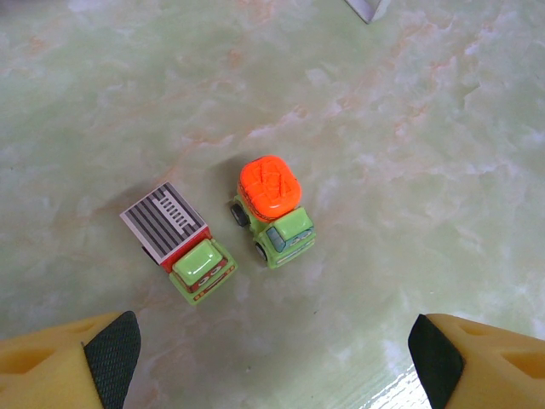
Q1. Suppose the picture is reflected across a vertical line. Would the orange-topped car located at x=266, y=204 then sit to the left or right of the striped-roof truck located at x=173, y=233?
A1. Left.

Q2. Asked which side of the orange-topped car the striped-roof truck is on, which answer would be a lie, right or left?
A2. Right.

